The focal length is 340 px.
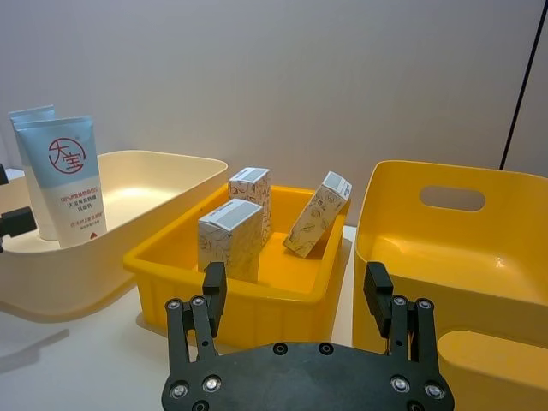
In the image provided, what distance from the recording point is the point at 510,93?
402 millimetres

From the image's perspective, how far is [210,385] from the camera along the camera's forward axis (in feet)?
0.36

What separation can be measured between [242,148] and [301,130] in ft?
0.35

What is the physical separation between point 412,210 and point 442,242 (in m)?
0.06

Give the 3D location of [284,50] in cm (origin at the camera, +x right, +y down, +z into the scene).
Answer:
(1.3, -22.0, 47.8)

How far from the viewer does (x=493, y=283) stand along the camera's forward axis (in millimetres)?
396

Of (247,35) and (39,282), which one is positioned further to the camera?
(247,35)

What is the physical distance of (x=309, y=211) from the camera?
402mm

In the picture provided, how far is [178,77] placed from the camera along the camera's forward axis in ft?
1.81

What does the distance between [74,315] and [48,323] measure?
0.02 meters

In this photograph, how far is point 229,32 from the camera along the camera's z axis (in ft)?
1.63

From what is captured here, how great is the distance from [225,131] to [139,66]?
190 millimetres

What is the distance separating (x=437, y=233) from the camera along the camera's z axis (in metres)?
0.46

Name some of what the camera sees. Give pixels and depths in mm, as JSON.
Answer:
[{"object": "cartons", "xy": [230, 240], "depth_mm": 285}]

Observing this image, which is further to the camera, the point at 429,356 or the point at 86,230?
the point at 86,230

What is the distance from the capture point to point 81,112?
2.143 ft

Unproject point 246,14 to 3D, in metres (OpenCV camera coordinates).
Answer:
(-0.042, -0.274, 0.478)

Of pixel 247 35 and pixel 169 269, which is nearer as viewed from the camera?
pixel 169 269
